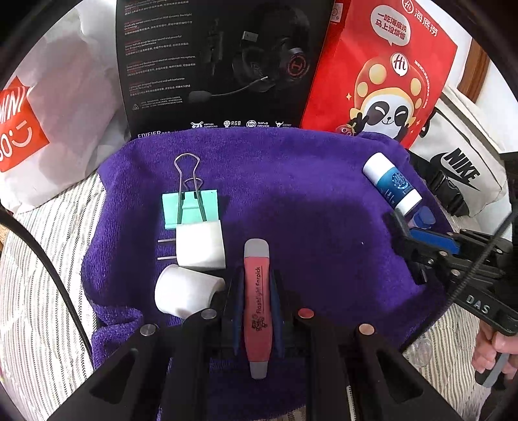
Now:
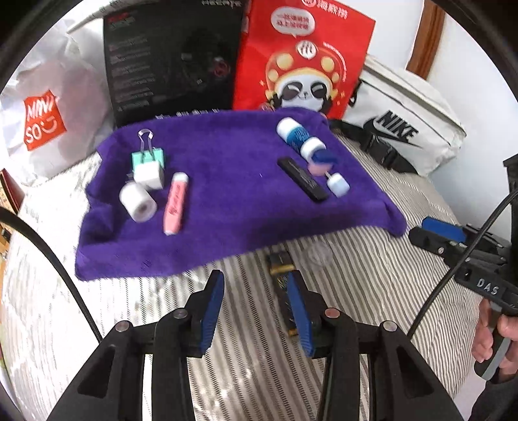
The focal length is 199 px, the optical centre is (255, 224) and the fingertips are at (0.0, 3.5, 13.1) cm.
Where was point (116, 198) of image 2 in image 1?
[147, 297]
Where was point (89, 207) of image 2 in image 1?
[99, 322]
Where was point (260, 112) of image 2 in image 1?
[342, 137]
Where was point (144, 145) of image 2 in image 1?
[183, 179]
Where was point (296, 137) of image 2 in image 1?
[393, 185]
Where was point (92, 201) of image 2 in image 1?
[102, 313]
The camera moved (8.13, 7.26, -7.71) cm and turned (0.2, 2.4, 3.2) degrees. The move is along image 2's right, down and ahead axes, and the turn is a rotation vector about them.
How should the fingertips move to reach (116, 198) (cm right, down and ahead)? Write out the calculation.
In image 1: (147, 297)
Lens distortion: too large to triangulate
Depth by eye ~ 18.2 cm
Right of the camera ~ -15.6 cm
Down from the camera ~ -3.0 cm
Offset = (right, down, depth) - fingertips = (-15.6, -3.0, 18.2) - (0.0, 3.5, 13.1) = (-15.6, -6.5, 5.1) cm
Between the fingers? no
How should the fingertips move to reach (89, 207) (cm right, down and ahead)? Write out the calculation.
In image 1: (99, 322)
Lens distortion: too large to triangulate
Depth by eye ~ 14.8 cm
Right of the camera ~ -16.7 cm
Down from the camera ~ -1.8 cm
Offset = (right, down, depth) - fingertips = (-16.7, -1.8, 14.8) - (0.0, 3.5, 13.1) = (-16.7, -5.3, 1.7) cm
Between the fingers? no
